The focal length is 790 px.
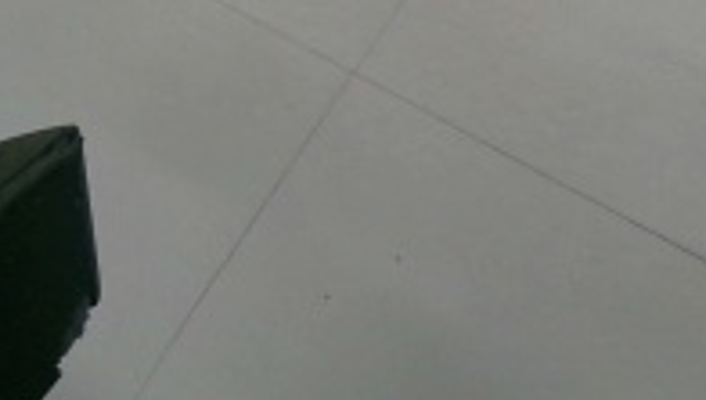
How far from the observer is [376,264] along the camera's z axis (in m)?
0.187

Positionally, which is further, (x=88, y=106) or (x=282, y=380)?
(x=88, y=106)

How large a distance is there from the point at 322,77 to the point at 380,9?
2.5 cm

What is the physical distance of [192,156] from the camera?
200 millimetres

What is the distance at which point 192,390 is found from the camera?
0.184 meters

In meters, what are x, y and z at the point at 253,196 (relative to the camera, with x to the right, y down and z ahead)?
(-0.024, -0.001, 0.195)

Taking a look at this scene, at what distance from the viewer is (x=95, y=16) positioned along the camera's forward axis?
21.5 centimetres

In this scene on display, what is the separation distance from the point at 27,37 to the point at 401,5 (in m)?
0.102

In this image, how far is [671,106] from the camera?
0.619 ft

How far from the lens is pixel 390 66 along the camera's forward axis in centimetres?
20.1

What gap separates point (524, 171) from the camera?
18.9 cm

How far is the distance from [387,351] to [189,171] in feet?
0.217

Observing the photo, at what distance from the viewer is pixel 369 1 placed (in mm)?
206

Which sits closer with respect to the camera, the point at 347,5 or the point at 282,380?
the point at 282,380

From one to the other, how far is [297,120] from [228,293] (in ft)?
0.149

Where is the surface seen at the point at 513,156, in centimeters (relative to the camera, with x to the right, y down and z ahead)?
(3.9, -1.1, 19.0)

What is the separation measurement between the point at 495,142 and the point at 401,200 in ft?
0.089

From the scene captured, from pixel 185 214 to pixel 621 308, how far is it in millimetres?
105

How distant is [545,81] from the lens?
7.66 inches

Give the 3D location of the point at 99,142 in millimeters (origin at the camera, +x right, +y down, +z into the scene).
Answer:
(-65, -15, 204)
